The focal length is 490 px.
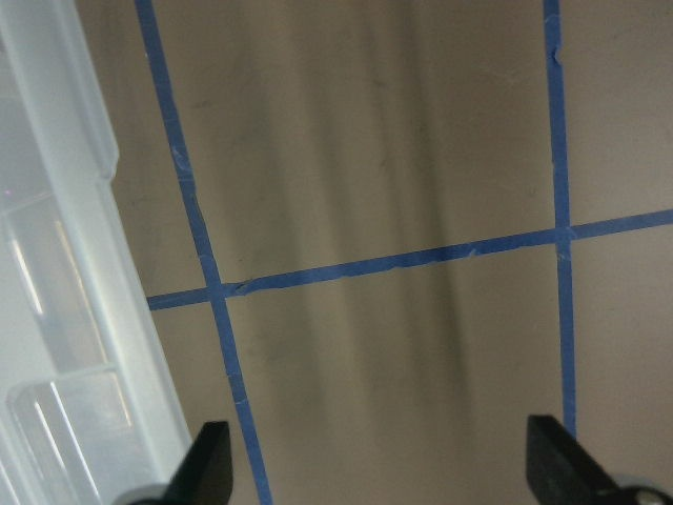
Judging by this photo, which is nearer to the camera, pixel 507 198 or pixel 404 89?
pixel 404 89

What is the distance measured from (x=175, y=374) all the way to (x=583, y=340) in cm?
29.2

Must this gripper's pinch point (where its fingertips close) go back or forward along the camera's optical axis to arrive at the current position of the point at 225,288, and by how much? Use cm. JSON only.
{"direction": "forward", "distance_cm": 16.9}

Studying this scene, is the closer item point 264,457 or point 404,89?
point 404,89

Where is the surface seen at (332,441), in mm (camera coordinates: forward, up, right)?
(364, -141, -4)

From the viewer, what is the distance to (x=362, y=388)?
35.4cm

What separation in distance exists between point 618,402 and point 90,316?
380 millimetres

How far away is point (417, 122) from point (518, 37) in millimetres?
78

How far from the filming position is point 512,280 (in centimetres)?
33.7

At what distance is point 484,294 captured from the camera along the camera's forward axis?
0.339 metres

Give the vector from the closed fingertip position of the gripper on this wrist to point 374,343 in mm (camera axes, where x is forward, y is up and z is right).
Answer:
(185, -6, 14)

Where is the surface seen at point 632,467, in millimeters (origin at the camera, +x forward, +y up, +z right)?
(384, -170, 232)

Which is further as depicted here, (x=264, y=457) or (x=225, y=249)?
(x=264, y=457)

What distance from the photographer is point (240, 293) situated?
330 mm

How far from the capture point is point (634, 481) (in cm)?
38.8

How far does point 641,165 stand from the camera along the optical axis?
1.051 ft

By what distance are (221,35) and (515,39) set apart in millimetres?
177

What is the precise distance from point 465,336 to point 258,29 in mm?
242

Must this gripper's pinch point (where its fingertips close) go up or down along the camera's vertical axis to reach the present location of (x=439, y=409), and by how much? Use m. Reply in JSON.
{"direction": "down", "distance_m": 0.059}

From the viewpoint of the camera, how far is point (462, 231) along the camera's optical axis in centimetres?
32.7

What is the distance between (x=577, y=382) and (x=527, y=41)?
0.242 metres

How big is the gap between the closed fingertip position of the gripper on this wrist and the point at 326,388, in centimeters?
19.8

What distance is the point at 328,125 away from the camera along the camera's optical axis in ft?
0.998

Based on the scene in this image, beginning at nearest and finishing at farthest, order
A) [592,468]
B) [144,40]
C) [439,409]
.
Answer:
[592,468]
[144,40]
[439,409]

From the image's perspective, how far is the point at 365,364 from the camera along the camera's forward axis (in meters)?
0.349

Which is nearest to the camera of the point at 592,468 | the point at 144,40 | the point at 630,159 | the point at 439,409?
the point at 592,468

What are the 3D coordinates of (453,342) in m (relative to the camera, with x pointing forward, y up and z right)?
(0.348, -0.064, 0.082)
